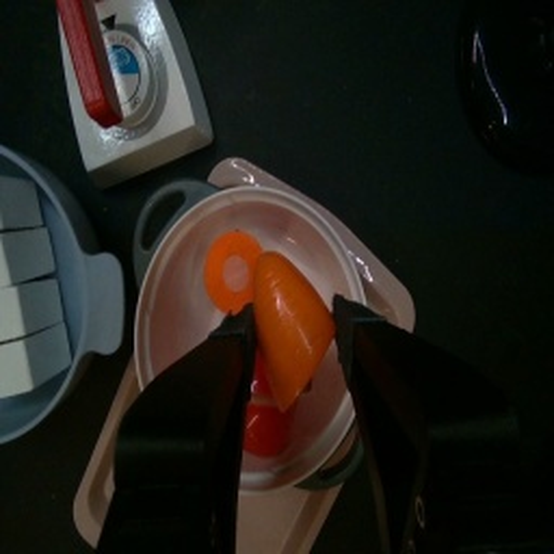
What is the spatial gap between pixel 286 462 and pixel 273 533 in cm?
8.6

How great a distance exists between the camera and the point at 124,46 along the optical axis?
0.599 feet

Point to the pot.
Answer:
(217, 325)

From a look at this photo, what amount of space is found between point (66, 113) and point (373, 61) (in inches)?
8.12

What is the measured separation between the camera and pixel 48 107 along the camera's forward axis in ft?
0.744

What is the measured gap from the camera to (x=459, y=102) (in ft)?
0.724

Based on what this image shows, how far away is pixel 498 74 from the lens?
210 mm

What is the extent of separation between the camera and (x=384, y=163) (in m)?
0.223

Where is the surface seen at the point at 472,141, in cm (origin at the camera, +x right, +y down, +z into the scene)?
(12.8, -6.6, 22.2)

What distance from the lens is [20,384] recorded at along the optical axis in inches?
7.05

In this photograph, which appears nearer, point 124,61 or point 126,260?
point 124,61

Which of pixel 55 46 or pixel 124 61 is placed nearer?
pixel 124 61

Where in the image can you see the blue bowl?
(104, 304)

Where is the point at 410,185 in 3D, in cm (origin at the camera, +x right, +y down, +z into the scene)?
(8.6, -4.5, 22.3)

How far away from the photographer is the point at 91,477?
22.5 centimetres

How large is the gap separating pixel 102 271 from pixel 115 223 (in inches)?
2.27

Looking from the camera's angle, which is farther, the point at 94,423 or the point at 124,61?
the point at 94,423

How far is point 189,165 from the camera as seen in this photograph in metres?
0.226

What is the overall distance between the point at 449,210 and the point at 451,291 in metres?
0.040
